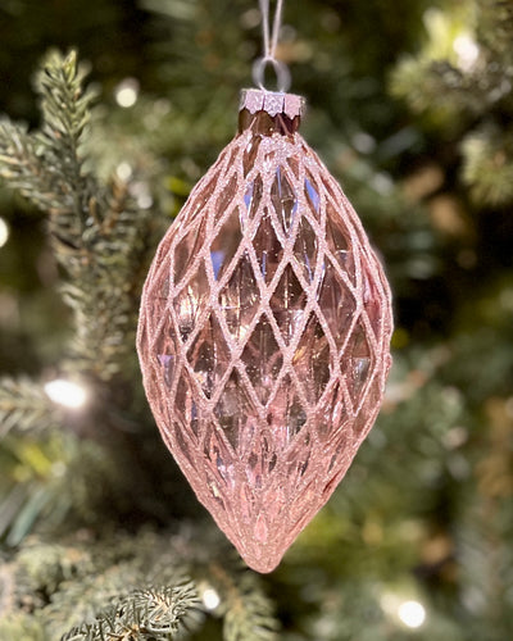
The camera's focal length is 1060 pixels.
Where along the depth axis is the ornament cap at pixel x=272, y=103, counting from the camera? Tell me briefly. Depth: 32.6 centimeters.
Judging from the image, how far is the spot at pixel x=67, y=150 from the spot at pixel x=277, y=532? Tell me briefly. Close to 14.3 centimeters.
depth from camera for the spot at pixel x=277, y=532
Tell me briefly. Looks like 33.2 centimeters.
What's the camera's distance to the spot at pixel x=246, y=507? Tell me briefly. Maybe 33.0 centimeters.
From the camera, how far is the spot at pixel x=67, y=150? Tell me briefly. 35.3 centimeters.
